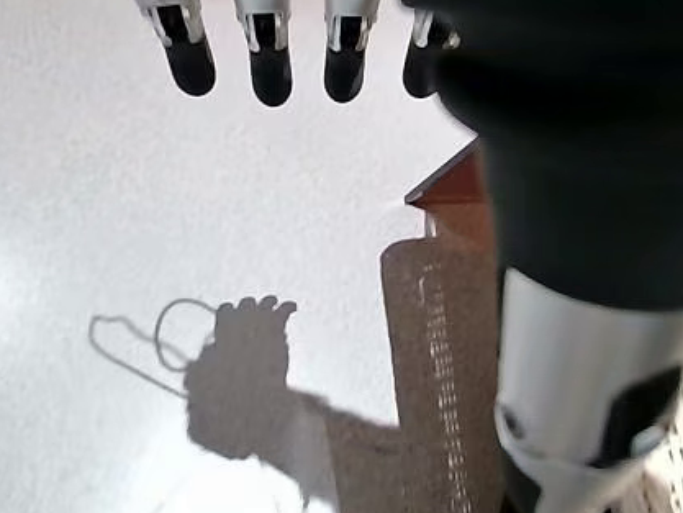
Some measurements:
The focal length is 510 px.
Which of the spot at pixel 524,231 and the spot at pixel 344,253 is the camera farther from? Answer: the spot at pixel 344,253
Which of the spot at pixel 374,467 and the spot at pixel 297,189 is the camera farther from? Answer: the spot at pixel 297,189
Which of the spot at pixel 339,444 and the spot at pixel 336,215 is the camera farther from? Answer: the spot at pixel 336,215
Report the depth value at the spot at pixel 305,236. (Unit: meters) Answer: 0.596 meters
